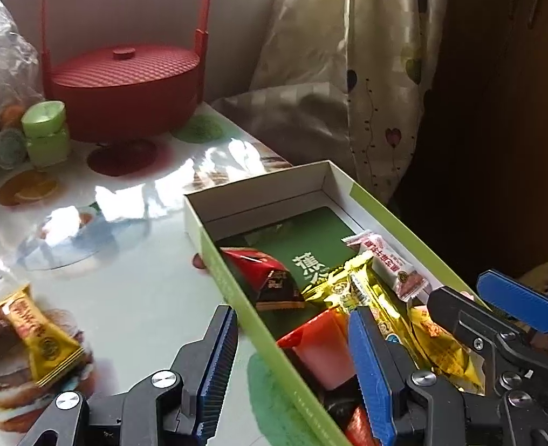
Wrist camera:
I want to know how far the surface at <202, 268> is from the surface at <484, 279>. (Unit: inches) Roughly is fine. Estimated: 8 in.
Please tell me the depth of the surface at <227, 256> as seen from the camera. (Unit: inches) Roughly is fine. Somewhere near 10 in.
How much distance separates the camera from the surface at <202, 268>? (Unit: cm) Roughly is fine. It's about 24 cm away.
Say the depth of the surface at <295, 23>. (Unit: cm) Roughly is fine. Its depth is about 61 cm.
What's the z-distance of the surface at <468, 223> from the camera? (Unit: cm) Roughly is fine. I'd say 85 cm.
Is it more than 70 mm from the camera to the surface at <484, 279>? Yes
